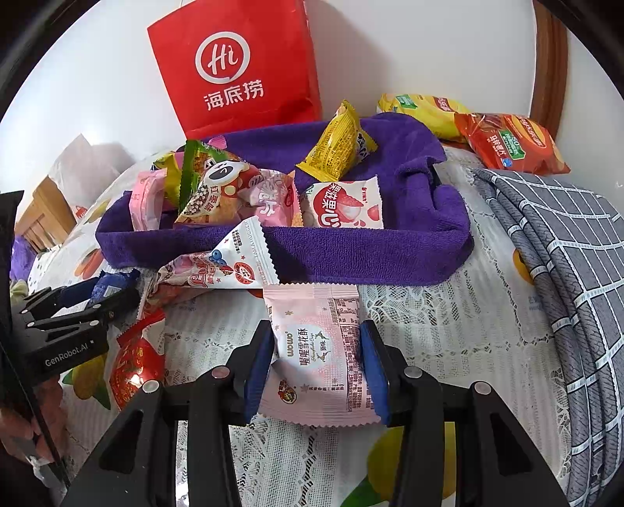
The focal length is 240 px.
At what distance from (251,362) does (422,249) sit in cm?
9.7

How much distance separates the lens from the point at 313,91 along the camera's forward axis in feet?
0.948

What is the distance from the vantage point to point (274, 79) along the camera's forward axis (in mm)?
246

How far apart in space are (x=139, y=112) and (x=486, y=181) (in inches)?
25.63

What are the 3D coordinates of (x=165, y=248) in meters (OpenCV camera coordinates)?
(-0.111, -0.013, 0.150)

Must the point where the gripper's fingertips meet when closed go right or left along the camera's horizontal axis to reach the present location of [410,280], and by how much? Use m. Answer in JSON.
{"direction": "right", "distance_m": 0.053}

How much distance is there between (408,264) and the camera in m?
0.124

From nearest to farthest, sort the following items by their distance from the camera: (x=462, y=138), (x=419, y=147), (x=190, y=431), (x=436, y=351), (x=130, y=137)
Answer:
(x=190, y=431) < (x=436, y=351) < (x=419, y=147) < (x=462, y=138) < (x=130, y=137)

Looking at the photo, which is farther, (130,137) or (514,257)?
(130,137)

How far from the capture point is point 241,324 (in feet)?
0.442

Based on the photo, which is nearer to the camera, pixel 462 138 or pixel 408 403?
pixel 408 403

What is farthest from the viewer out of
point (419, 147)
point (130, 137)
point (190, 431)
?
point (130, 137)

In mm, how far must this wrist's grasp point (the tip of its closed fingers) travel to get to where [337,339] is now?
27

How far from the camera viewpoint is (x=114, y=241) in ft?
0.530

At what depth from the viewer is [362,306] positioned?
0.133m

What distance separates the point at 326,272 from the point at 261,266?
0.038 metres

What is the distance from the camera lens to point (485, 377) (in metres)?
0.093

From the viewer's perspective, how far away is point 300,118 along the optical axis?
0.974 ft

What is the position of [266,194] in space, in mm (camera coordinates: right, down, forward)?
(-32, -46, 146)

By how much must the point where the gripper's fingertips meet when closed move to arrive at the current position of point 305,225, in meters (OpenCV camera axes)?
(-0.009, -0.063, 0.026)

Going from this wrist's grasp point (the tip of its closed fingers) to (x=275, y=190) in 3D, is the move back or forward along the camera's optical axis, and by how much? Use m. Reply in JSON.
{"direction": "forward", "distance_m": 0.025}

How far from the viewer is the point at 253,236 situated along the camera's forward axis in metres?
0.121

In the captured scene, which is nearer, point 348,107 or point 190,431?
point 190,431

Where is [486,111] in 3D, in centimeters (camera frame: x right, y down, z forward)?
(33.9, -30.9, 31.2)

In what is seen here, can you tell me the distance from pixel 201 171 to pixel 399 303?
184 millimetres

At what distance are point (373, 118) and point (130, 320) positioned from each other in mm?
337

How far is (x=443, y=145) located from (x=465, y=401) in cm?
32.8
